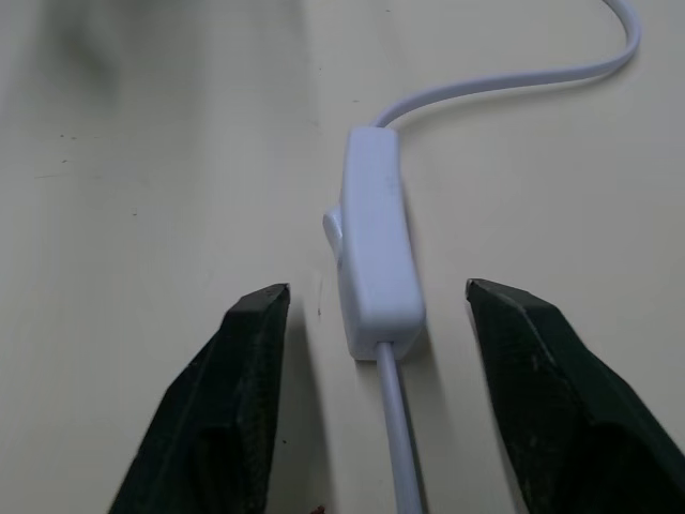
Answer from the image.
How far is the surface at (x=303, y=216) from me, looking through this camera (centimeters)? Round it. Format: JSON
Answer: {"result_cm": 13}
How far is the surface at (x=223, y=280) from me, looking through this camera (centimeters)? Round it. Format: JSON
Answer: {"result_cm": 12}
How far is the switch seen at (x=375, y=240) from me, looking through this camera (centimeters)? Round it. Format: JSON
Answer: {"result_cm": 9}
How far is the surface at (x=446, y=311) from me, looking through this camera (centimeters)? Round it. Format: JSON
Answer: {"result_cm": 11}
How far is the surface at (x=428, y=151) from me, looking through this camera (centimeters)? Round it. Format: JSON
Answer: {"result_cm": 14}
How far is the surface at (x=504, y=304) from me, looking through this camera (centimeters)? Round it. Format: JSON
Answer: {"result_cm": 9}
